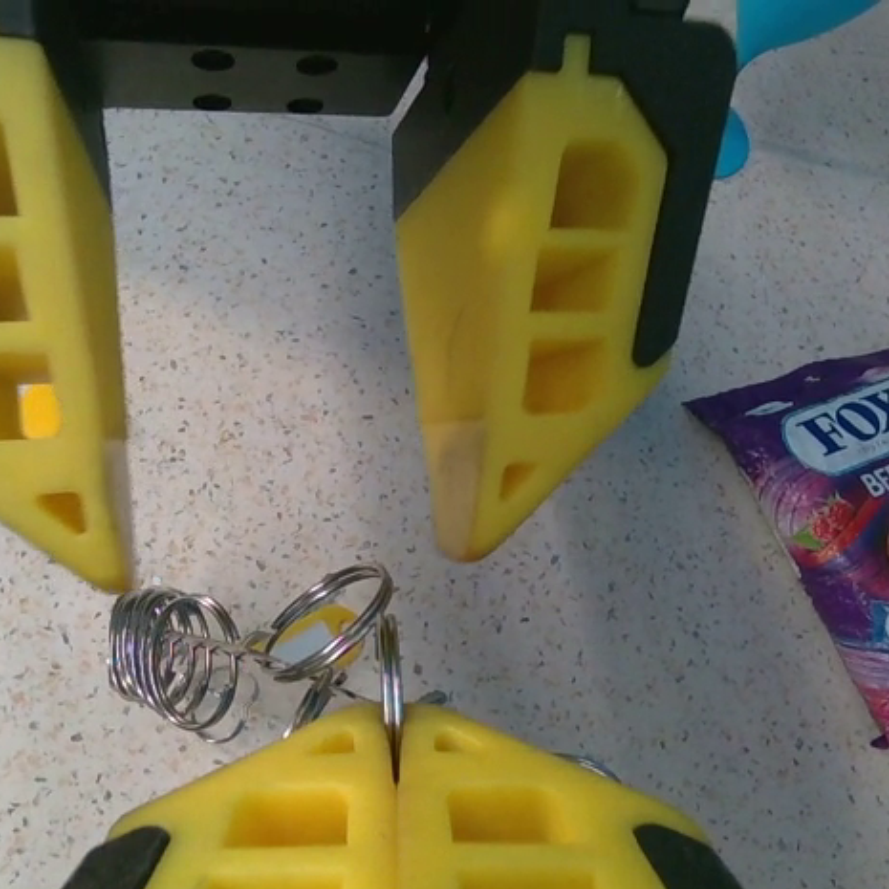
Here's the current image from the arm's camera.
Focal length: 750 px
sideways alignment to the purple snack packet: right by 209mm
end effector approach distance the purple snack packet: 226mm
